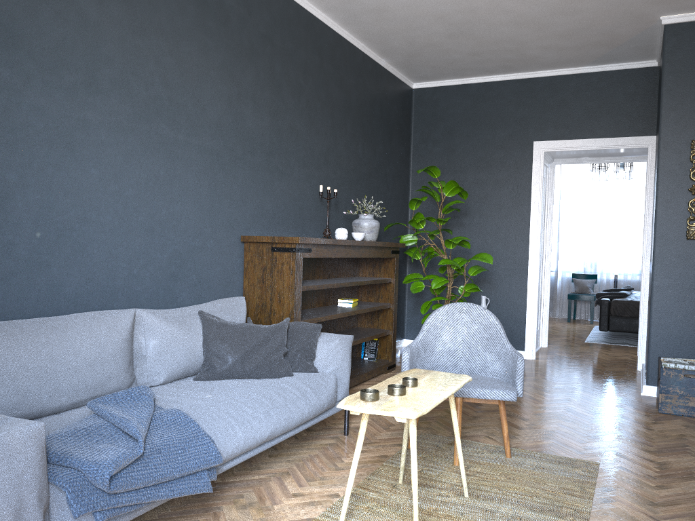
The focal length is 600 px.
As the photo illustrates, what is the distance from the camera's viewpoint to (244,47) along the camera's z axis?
13.0ft

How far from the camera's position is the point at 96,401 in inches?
88.4

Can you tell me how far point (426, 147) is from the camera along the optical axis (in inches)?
268

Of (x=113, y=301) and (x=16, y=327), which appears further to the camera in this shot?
(x=113, y=301)

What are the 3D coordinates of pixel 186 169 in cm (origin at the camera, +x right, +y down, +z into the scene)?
(-94, -59, 352)

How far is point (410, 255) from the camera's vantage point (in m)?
5.97

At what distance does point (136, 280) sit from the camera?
3205 millimetres

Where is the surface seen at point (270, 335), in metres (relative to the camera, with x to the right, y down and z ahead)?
(-0.40, 0.34, 3.16)

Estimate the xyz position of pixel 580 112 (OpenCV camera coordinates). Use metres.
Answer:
(2.36, -1.60, 6.09)

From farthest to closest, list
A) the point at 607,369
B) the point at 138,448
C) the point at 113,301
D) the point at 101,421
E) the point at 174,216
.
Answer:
the point at 607,369 > the point at 174,216 > the point at 113,301 > the point at 101,421 > the point at 138,448

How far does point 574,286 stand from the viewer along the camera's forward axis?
33.5ft

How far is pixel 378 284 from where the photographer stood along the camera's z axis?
18.3 feet

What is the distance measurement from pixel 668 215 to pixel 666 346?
1.04 meters

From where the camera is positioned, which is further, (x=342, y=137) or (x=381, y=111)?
(x=381, y=111)

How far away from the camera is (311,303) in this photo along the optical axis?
484cm

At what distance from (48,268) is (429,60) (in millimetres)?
4443

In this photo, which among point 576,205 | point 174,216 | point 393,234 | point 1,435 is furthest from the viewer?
point 576,205

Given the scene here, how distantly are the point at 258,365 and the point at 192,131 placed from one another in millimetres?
1463

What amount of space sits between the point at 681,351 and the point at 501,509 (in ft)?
9.66

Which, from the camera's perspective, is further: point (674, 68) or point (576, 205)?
point (576, 205)

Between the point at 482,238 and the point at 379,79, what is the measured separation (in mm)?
2005

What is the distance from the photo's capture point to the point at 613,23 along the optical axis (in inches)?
192

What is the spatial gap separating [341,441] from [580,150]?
419cm
